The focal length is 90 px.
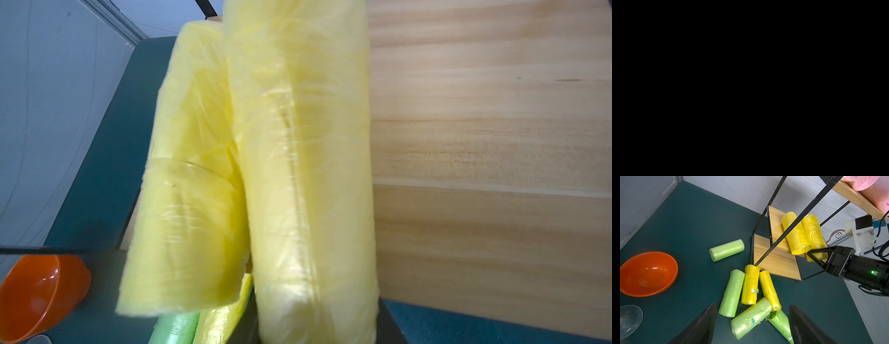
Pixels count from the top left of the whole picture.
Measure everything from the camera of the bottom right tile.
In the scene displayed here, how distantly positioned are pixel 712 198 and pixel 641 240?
36.4 centimetres

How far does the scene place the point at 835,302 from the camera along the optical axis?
0.53 meters

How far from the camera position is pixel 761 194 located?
563mm

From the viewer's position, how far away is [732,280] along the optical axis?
1.065 feet

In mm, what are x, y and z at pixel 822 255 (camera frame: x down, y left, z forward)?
(-4, -201, 273)

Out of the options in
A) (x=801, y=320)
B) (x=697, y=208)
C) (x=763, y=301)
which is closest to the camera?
(x=801, y=320)

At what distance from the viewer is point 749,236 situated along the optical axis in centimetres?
50.3

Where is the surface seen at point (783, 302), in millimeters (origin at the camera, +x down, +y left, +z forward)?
(181, -130, 406)

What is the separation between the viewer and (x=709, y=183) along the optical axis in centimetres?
53.6

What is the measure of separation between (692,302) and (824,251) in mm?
409

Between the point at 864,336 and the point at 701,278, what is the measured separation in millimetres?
848

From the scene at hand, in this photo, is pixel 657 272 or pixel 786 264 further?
pixel 786 264

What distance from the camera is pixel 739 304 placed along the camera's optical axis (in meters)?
0.33

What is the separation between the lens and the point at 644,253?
0.811ft

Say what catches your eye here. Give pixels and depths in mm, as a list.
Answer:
- counter [678,219]: 391 mm

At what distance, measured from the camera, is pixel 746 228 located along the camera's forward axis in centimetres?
52.4

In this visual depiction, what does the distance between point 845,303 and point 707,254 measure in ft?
2.61

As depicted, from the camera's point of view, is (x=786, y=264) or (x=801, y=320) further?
(x=786, y=264)
